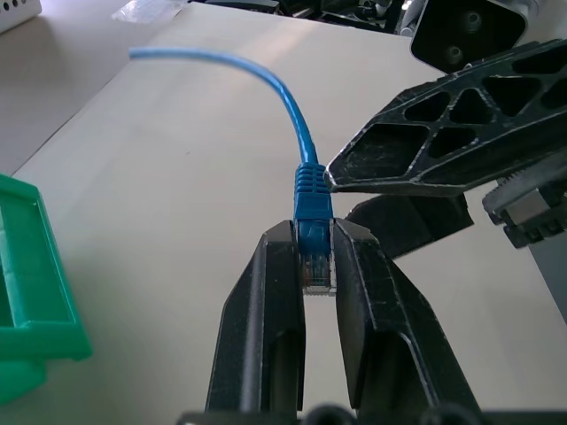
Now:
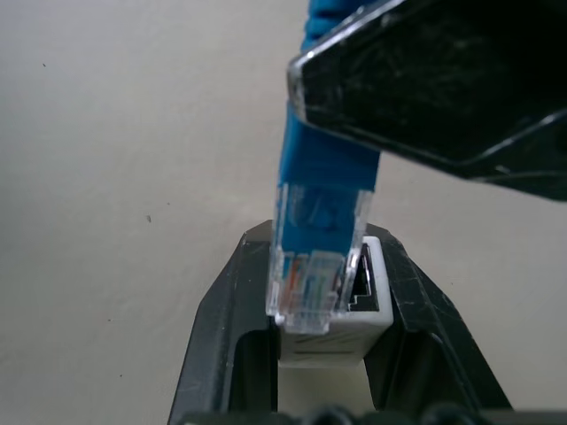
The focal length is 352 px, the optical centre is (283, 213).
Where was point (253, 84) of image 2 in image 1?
hidden
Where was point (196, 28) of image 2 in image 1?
[227, 254]
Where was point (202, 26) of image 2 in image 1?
[230, 251]
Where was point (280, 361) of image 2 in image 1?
on the gripper
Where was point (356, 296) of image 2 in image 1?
on the gripper
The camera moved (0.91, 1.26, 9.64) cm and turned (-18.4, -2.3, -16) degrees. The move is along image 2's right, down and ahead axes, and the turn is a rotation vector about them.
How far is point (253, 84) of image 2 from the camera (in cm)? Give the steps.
In image 1: hidden, so can't triangulate
Depth by eye ≈ 12.4 cm
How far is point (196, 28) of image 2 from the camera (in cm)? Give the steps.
In image 1: (227, 254)
Lens distortion: small
With the camera's turn undone = (227, 254) rotated by (18.4, 2.3, 16) degrees = (247, 126)
Disparity in y = 126 − 28 = 98 px
Pixels from centre = 126 − 213 = -87 px
Depth = (focal length × move down − pixels from centre × move ahead) ÷ disparity = (352 × 1.26 − (-87) × 9.64) ÷ 98 = (443.52 − (-838.68)) ÷ 98 = 1282.2 ÷ 98 = 13.1 cm
